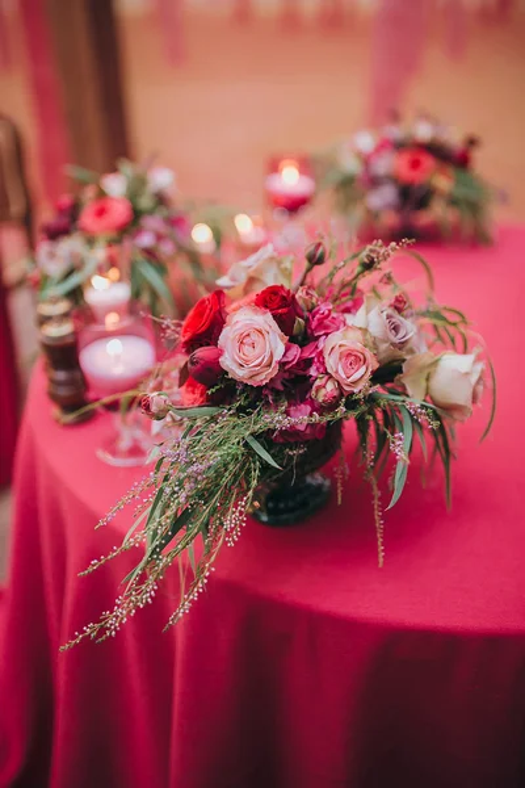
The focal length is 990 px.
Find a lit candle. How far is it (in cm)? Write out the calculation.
Position in the image: (116, 363)
Endpoints: (84, 374), (154, 350)
Span in the image = √((154 − 84)² + (374 − 350)²) = 74 px
Physical span ≈ 8.5 cm
Depth = focal length × physical span / span in the image = 990 × 8.5 / 74 = 113.7 cm
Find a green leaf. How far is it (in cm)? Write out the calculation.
Position in the image: (402, 462)
Endpoints: (391, 507), (406, 409)
Span in the image = √((406 − 391)² + (507 − 409)²) = 99 px
Physical span ≈ 9.2 cm
Depth = focal length × physical span / span in the image = 990 × 9.2 / 99 = 92.0 cm
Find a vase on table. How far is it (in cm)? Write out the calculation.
Position in the image: (297, 480)
Endpoints: (265, 523), (340, 422)
Span in the image = √((340 − 265)² + (523 − 422)²) = 126 px
Physical span ≈ 12.8 cm
Depth = focal length × physical span / span in the image = 990 × 12.8 / 126 = 100.6 cm
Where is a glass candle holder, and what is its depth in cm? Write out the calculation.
Position in the image: (120, 382)
Endpoints: (116, 315), (127, 465)
Span in the image = √((127 − 116)² + (465 − 315)²) = 150 px
Physical span ≈ 17.4 cm
Depth = focal length × physical span / span in the image = 990 × 17.4 / 150 = 114.8 cm
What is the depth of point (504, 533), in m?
1.004
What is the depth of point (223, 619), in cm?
96.0
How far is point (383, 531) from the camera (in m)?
1.016
